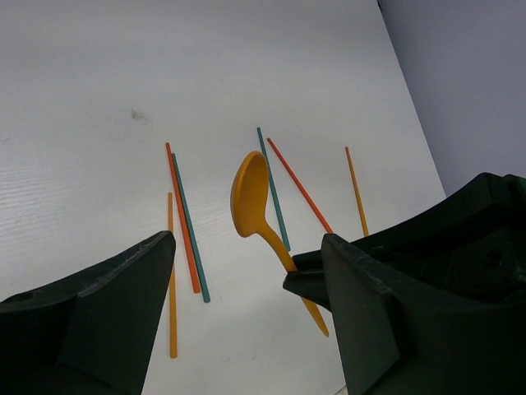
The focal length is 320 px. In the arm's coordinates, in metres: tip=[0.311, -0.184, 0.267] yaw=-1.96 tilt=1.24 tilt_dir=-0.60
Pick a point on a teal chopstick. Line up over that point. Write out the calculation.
Teal chopstick: pixel (282, 224)
Spot straight below the gripper: (134, 273)
Error right in the image ≈ 0.193 m
Error up in the image ≈ 0.079 m
Image right, in the arm's axes = (cos(yaw), sin(yaw)) = (cos(-1.96), sin(-1.96)) = (-0.379, -0.925)
Image up, in the arm's axes = (-sin(yaw), cos(yaw)) = (0.925, -0.379)
Move = error right · image right + error up · image up = 0.193 · (-0.379, -0.925) + 0.079 · (0.925, -0.379) = (0.000, -0.208) m
New position = tip + move = (0.311, -0.184) + (0.000, -0.208) = (0.311, -0.392) m
Length of the move = √(0.000² + (-0.208)²) = 0.208 m
Lined up before moving (within 0.02 m)? 0.208 ≥ 0.02, so no
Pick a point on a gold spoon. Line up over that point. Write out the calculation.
Gold spoon: pixel (249, 193)
Spot straight below the gripper: (134, 273)
Error right in the image ≈ 0.002 m
Error up in the image ≈ 0.024 m
Image right, in the arm's axes = (cos(yaw), sin(yaw)) = (cos(-1.96), sin(-1.96)) = (-0.379, -0.925)
Image up, in the arm's axes = (-sin(yaw), cos(yaw)) = (0.925, -0.379)
Move = error right · image right + error up · image up = 0.002 · (-0.379, -0.925) + 0.024 · (0.925, -0.379) = (0.021, -0.011) m
New position = tip + move = (0.311, -0.184) + (0.021, -0.011) = (0.332, -0.195) m
Length of the move = √(0.021² + (-0.011)²) = 0.024 m
Lined up before moving (within 0.02 m)? 0.024 ≥ 0.02, so no
